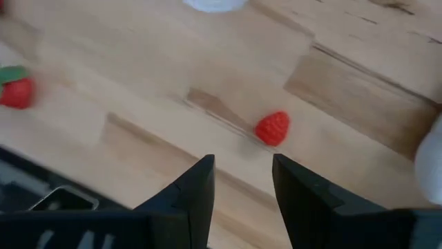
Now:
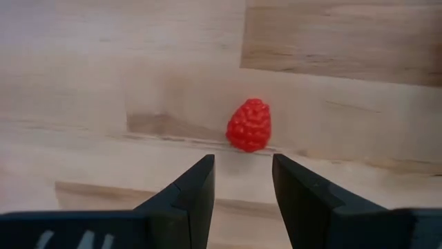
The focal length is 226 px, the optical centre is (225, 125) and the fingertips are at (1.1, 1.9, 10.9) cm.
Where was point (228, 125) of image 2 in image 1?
[260, 122]
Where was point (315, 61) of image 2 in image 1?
[330, 105]
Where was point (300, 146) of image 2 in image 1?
[298, 154]
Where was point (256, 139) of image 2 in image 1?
[275, 138]
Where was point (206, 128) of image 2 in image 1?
[239, 117]
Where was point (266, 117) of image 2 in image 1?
[286, 127]
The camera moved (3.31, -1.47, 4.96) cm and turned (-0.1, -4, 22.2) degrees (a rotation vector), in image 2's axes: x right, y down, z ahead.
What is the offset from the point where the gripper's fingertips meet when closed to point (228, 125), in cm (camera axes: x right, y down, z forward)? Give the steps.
In image 1: (260, 122)
Lens distortion: small
With the camera's turn undone = (260, 122) rotated by (0.1, 4, -22.2) degrees = (272, 105)
Shift in x = 272 - 228 = 44 px
Pixels from centre = 272 - 225 = 47 px
Depth = (focal length · move right - pixels from centre · move ahead) / shift = (226 · 3.31 - 47 · 4.96) / 44 = (748.06 - 233.12) / 44 = 514.94 / 44 = 11.7 cm
Right of the camera = (x - centre x) · depth / focal length = (228 - 225) · 11.7 / 226 = 0.2 cm
Down from the camera = (y - centre y) · depth / focal length = (125 - 125) · 11.7 / 226 = 0.0 cm
From the fingertips = (right, down, depth) - fingertips = (0.2, 0.0, 11.7) - (1.1, 1.9, 10.9) = (-0.9, -1.9, 0.8) cm
Between the fingers? maybe
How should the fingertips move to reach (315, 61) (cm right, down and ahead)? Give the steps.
In image 1: (330, 105)
Lens distortion: small
With the camera's turn undone = (330, 105) rotated by (0.1, 4, -22.2) degrees = (333, 61)
Shift in x = 333 - 315 = 18 px
Pixels from centre = 333 - 225 = 108 px
Depth = (focal length · move right - pixels from centre · move ahead) / shift = (226 · 3.31 - 108 · 4.96) / 18 = (748.06 - 535.68) / 18 = 212.38 / 18 = 11.8 cm
Right of the camera = (x - centre x) · depth / focal length = (315 - 225) · 11.8 / 226 = 4.7 cm
Down from the camera = (y - centre y) · depth / focal length = (61 - 125) · 11.8 / 226 = -3.3 cm
From the fingertips = (right, down, depth) - fingertips = (4.7, -3.3, 11.8) - (1.1, 1.9, 10.9) = (3.6, -5.2, 0.9) cm
Between the fingers? no
